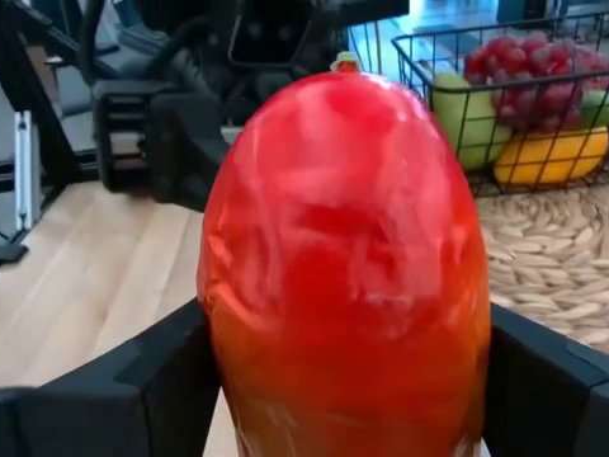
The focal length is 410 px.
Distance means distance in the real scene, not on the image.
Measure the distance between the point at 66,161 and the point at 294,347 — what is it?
0.606 metres

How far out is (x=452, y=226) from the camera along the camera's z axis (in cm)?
7.1

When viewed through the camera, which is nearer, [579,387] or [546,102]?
[579,387]

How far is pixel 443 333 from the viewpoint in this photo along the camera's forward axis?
6.8 centimetres

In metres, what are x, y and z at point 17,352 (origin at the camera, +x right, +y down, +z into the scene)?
(-0.235, 0.101, 0.333)

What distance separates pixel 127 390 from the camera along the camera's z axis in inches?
2.22

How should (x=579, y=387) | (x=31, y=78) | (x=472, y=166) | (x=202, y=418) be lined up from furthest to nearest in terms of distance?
(x=31, y=78), (x=472, y=166), (x=202, y=418), (x=579, y=387)

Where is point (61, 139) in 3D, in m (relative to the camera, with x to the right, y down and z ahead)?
(-0.327, -0.120, 0.551)

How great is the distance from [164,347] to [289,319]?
0.022m

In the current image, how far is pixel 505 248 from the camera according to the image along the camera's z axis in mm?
354

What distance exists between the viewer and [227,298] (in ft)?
0.253

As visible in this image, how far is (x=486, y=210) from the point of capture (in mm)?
401

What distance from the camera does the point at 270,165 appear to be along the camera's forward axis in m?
0.074

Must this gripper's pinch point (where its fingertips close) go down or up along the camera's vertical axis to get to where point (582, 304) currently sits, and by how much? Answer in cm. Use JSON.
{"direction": "down", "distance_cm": 3.5}

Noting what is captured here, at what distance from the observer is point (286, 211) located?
0.233 feet

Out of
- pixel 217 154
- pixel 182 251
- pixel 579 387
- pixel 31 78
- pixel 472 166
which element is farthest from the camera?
pixel 31 78

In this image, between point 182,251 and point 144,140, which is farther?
point 182,251

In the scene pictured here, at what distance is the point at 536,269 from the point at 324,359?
0.318 metres

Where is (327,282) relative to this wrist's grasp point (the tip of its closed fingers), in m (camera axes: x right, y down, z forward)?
(-0.006, -0.010, -0.041)

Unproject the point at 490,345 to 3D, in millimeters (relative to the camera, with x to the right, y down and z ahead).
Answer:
(37, 23, 82)

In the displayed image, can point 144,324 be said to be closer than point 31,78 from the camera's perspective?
Yes

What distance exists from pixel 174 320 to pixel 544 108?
0.370 meters

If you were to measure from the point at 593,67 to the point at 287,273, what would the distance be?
16.25 inches

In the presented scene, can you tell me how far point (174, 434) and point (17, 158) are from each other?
0.573 meters

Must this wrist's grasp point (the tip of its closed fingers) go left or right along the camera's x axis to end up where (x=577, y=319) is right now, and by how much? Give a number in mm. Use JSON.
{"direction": "right", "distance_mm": 180}

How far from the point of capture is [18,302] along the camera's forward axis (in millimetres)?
383

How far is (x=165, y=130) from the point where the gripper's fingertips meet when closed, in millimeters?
127
